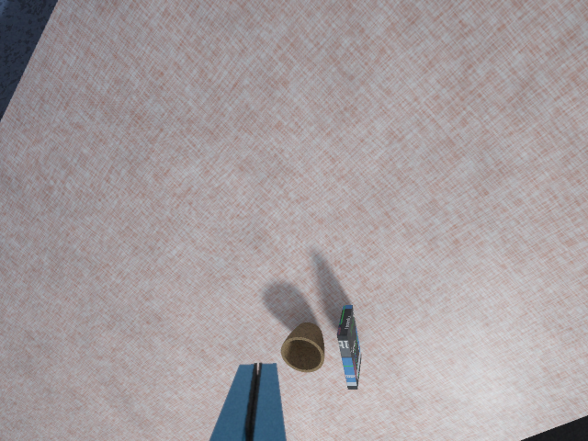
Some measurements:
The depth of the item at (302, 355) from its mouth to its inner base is 0.028 m.
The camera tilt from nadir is 28°.
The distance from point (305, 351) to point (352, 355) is 0.072 m.
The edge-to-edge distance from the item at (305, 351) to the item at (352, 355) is 0.022 m.
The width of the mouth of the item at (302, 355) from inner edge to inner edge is 0.041 m.
